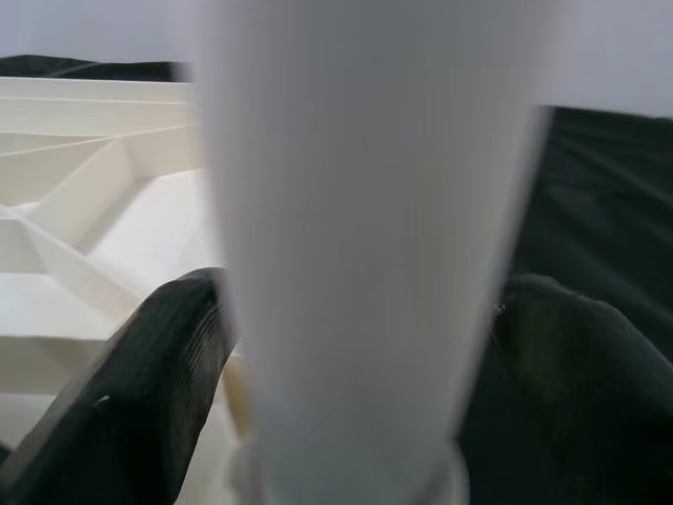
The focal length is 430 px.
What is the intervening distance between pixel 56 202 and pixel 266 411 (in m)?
0.211

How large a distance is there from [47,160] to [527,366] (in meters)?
0.286

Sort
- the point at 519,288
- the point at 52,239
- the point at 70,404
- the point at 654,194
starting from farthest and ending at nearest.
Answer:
the point at 654,194
the point at 52,239
the point at 519,288
the point at 70,404

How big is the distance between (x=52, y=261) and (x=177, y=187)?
0.087 metres

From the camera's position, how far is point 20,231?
0.202m

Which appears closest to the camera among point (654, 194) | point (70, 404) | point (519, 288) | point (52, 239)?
point (70, 404)

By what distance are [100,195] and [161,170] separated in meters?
0.041

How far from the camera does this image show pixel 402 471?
0.239 feet

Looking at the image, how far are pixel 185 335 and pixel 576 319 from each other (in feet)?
0.215

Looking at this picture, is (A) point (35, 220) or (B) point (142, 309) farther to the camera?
(A) point (35, 220)

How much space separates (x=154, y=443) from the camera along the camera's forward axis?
59mm

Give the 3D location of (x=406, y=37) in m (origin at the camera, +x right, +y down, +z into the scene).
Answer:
(0.008, -0.023, 0.047)

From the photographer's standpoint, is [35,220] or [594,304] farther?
[35,220]

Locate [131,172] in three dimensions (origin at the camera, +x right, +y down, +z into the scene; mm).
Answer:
(-127, -47, 266)

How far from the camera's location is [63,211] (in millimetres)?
227

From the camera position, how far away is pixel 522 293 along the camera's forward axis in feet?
0.267

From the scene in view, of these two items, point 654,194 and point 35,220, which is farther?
point 654,194

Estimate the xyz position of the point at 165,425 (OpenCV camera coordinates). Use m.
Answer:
(-0.024, 0.025, 0.060)

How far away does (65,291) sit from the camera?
19.5cm

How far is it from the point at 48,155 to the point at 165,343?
25.5 cm

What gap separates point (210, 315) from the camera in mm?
73

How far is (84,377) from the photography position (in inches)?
2.47

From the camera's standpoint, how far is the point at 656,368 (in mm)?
61
